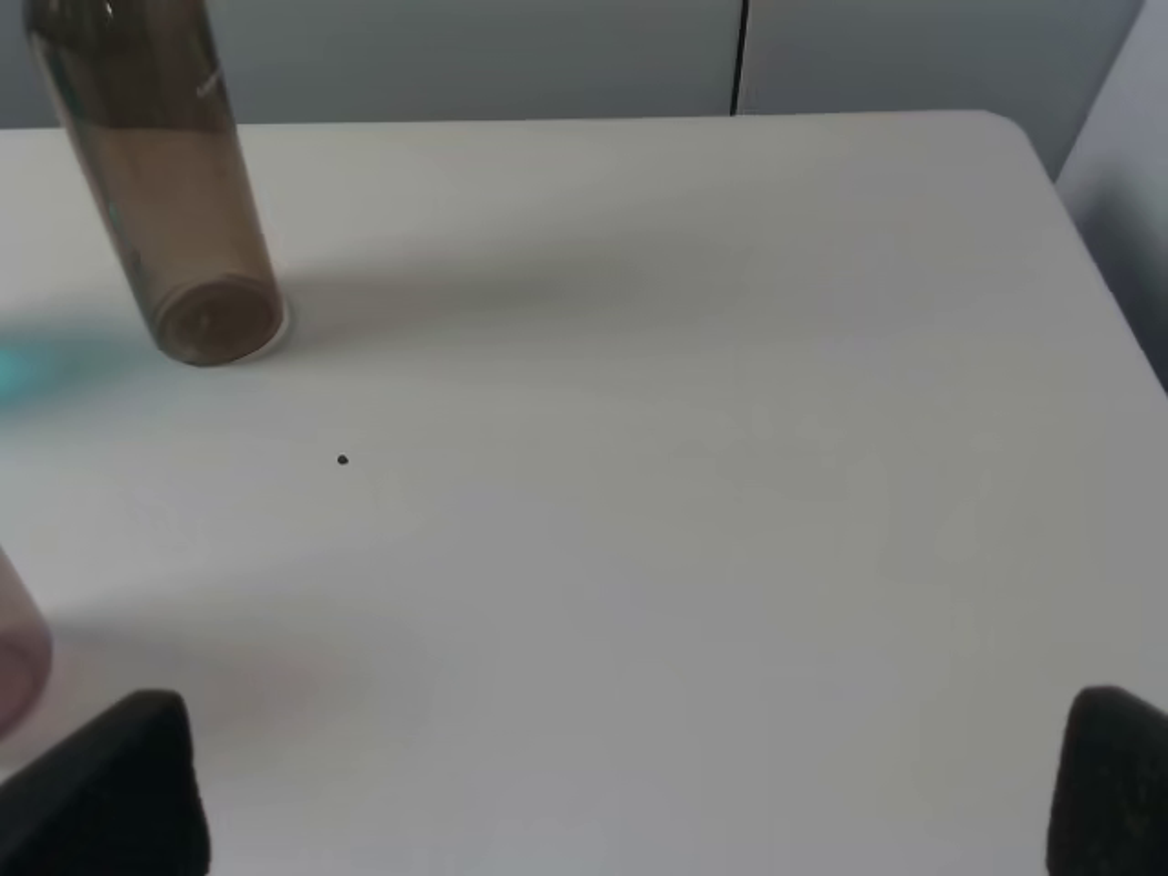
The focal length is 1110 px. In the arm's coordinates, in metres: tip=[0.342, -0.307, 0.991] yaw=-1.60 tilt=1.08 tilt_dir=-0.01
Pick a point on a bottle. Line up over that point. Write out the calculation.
Bottle: pixel (132, 72)
Spot straight below the gripper: below the image
Error right in the image ≈ -0.160 m
Error up in the image ≈ 0.306 m
Image right, in the arm's axes = (cos(yaw), sin(yaw)) = (cos(-1.60), sin(-1.60)) = (-0.029, -1.000)
Image up, in the arm's axes = (-sin(yaw), cos(yaw)) = (1.000, -0.029)
Move = error right · image right + error up · image up = -0.160 · (-0.029, -1.000) + 0.306 · (1.000, -0.029) = (0.311, 0.151) m
Goal = tip + move = (0.342, -0.307) + (0.311, 0.151) = (0.653, -0.156) m
Distance to move = √(0.311² + 0.151²) = 0.346 m
Lined up before moving (within 0.02 m)? 0.346 ≥ 0.02, so no
